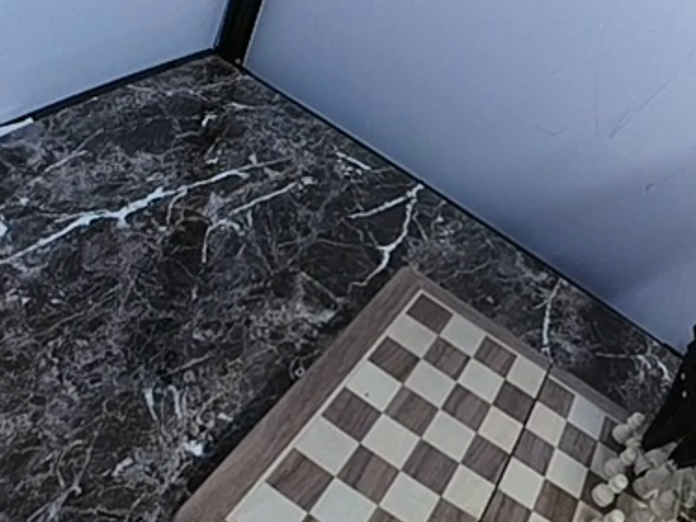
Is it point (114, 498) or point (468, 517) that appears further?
point (468, 517)

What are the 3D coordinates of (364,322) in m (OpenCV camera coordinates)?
(0.012, 0.044, 0.456)

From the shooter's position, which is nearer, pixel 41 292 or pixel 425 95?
pixel 41 292

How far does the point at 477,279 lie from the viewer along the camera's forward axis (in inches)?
22.72

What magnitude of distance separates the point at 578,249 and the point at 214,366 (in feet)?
1.458

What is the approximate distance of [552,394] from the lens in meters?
0.461

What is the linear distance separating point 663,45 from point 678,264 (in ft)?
0.781

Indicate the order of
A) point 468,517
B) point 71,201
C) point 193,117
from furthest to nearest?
point 193,117 > point 71,201 > point 468,517

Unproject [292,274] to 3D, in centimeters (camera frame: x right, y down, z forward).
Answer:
(-4.4, 1.0, 50.4)

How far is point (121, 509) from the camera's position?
1.064ft

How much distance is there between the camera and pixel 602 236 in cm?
65.9

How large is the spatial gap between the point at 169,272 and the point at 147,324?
0.054 meters

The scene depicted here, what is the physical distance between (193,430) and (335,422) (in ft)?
0.288

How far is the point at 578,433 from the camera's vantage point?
17.30 inches

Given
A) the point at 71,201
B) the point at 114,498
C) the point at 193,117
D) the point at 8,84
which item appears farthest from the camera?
the point at 193,117

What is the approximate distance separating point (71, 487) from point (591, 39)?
0.584 metres

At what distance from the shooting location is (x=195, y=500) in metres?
0.319

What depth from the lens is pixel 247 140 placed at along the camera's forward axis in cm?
61.7

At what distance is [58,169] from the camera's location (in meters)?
0.498

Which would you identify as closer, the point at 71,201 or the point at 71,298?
the point at 71,298

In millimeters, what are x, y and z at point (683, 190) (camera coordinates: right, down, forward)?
(344, -73, 589)

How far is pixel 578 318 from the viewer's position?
584 millimetres

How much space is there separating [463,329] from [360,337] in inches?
3.49
